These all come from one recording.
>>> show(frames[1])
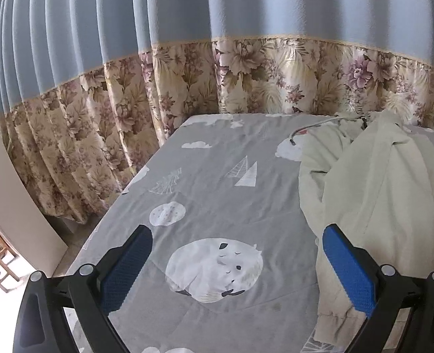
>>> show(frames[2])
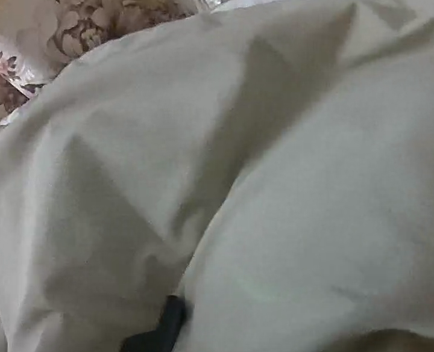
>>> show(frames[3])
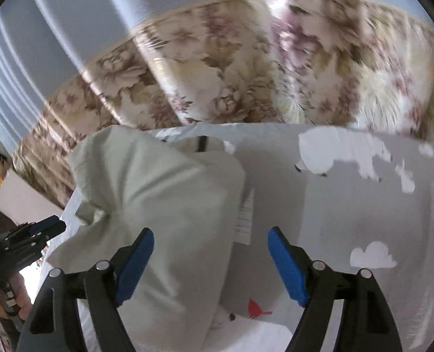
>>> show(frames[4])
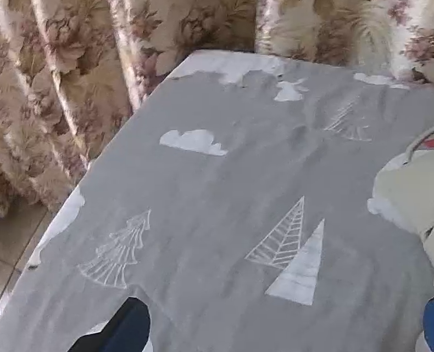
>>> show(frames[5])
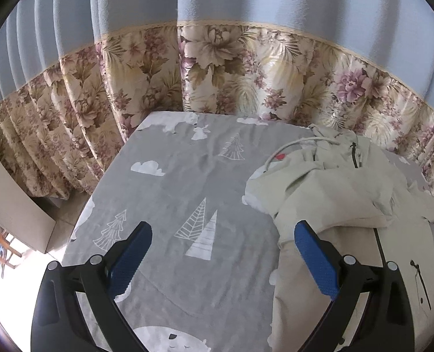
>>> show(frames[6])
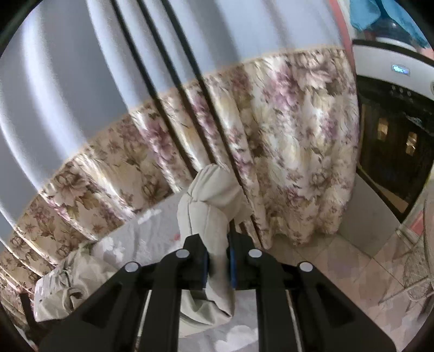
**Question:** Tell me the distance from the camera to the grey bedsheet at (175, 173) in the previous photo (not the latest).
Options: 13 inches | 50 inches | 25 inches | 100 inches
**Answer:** 13 inches

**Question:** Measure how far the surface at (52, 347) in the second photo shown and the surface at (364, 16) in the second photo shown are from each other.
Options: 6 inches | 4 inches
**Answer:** 6 inches

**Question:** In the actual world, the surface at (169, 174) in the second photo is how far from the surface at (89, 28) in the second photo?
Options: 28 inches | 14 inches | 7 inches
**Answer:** 14 inches

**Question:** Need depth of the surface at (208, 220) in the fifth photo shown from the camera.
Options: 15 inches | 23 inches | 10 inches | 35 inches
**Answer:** 10 inches

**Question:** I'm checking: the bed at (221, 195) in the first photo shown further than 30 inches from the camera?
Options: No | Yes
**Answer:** No

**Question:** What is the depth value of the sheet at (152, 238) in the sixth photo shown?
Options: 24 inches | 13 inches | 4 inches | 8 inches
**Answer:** 13 inches

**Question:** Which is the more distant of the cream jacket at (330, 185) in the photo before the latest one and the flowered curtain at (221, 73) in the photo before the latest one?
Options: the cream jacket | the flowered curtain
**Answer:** the flowered curtain

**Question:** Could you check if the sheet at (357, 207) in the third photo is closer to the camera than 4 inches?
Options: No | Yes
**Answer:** No

